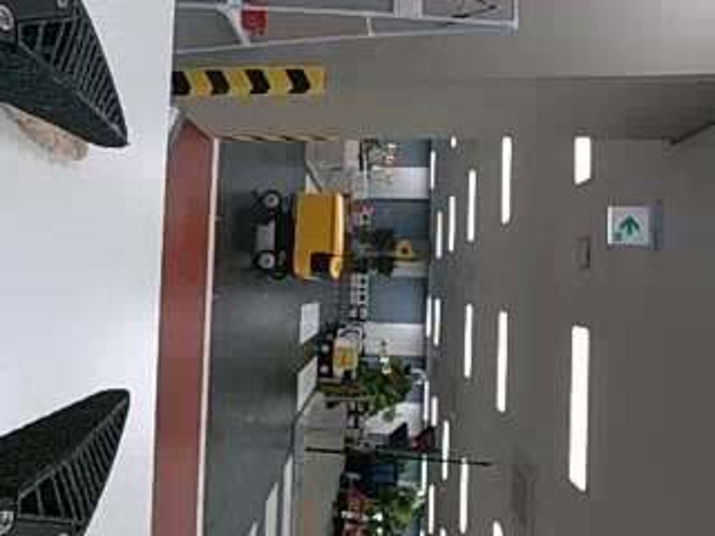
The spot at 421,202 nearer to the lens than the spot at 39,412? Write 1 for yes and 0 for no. 0
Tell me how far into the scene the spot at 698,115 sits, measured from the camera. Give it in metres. 2.45 m
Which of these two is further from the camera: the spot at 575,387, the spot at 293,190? the spot at 293,190
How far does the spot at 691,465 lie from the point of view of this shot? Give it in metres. 2.66 m
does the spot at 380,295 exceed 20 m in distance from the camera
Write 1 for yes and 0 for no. 0
